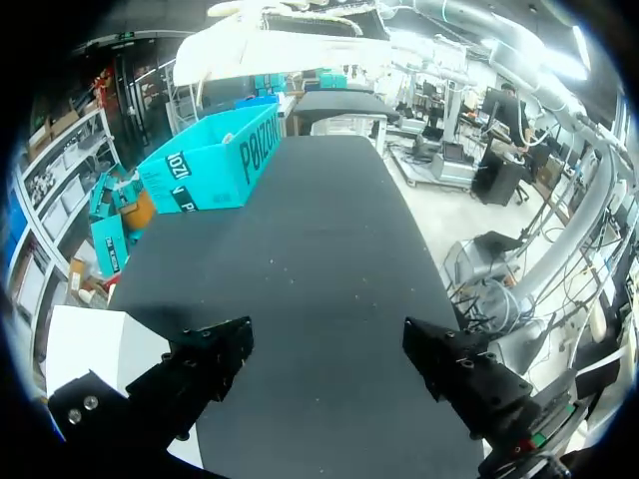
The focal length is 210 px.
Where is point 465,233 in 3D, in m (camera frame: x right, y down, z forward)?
(1.045, -0.077, 1.306)

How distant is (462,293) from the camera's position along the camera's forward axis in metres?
0.895

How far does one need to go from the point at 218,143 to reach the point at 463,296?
4.305 ft

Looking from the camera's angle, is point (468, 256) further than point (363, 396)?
Yes

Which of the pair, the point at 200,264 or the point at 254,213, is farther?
the point at 254,213

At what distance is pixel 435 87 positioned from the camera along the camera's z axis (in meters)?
2.330

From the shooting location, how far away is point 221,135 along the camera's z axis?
24.97 inches

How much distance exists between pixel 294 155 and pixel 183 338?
2.199ft

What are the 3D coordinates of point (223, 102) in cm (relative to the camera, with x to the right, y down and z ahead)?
(-70.1, -98.4, 110.7)

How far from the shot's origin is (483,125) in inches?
54.13

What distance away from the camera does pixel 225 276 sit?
1.091ft

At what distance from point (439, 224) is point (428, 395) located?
1.413 metres

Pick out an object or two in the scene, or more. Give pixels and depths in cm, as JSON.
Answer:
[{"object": "teal shoebox", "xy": [215, 154], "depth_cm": 33.9}]

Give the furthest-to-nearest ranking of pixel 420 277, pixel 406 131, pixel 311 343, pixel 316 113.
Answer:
1. pixel 406 131
2. pixel 316 113
3. pixel 420 277
4. pixel 311 343

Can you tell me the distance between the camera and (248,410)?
192 millimetres

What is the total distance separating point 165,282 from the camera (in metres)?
0.319

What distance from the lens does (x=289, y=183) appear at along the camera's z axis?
52.6 cm

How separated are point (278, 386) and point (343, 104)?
1.648 meters
